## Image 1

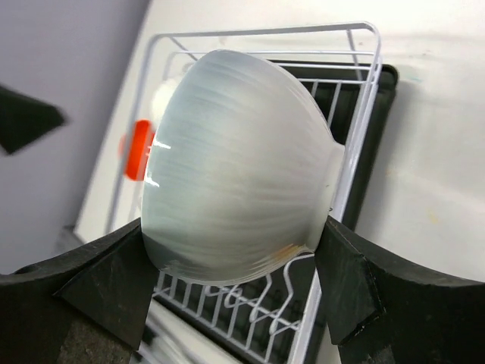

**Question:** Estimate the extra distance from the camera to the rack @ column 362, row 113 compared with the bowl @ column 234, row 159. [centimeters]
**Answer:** 17.6 cm

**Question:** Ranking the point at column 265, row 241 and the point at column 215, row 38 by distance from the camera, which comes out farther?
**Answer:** the point at column 215, row 38

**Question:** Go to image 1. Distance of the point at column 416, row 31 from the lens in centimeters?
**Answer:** 36.8 cm

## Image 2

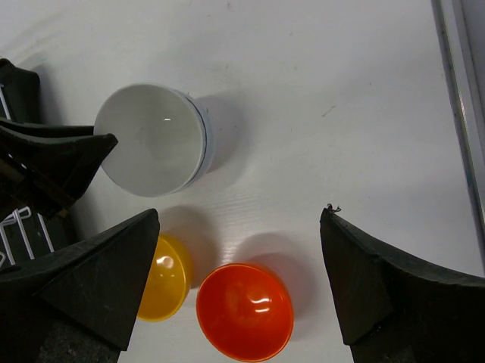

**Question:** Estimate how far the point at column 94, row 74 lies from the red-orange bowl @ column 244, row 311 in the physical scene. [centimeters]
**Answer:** 38.8 cm

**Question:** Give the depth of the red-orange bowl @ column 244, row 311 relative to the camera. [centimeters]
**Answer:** 35.8 cm

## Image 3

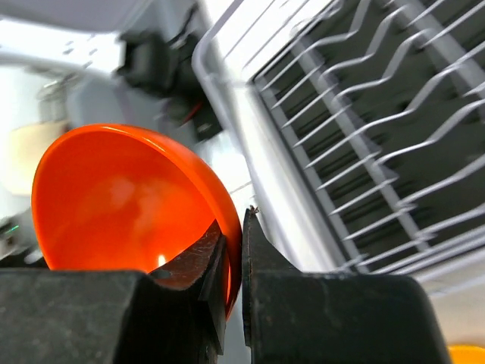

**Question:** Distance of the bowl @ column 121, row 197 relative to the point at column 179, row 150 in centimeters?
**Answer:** 7.1 cm

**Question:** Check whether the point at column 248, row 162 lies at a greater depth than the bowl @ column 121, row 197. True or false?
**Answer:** true

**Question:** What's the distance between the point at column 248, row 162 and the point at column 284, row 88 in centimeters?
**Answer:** 13.3 cm

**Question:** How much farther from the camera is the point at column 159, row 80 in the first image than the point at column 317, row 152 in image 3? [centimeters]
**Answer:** 27.5 cm

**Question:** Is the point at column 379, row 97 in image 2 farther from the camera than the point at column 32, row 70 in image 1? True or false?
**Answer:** false

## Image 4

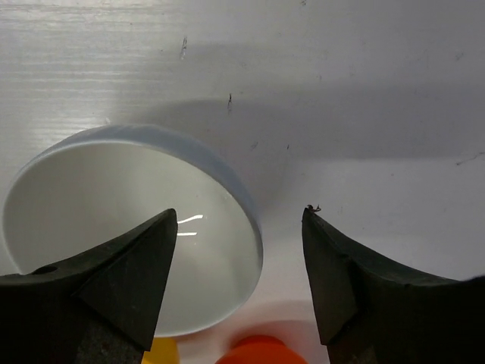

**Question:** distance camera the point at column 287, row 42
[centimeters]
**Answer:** 15.0 cm

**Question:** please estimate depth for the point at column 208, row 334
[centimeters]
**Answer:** 26.7 cm

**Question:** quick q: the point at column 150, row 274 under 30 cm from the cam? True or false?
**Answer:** true

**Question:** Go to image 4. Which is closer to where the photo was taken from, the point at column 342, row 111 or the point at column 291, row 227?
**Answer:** the point at column 342, row 111

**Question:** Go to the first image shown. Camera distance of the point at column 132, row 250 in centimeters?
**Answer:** 10.7 cm

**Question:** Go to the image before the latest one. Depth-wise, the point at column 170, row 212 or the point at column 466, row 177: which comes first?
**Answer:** the point at column 170, row 212

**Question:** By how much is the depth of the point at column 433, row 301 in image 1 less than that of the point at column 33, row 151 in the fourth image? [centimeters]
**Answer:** 12.9 cm

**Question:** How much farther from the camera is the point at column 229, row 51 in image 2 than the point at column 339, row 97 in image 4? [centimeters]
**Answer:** 20.4 cm

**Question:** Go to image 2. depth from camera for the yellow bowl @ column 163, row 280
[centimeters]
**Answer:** 39.3 cm

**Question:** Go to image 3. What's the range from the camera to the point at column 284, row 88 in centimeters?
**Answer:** 37.0 cm

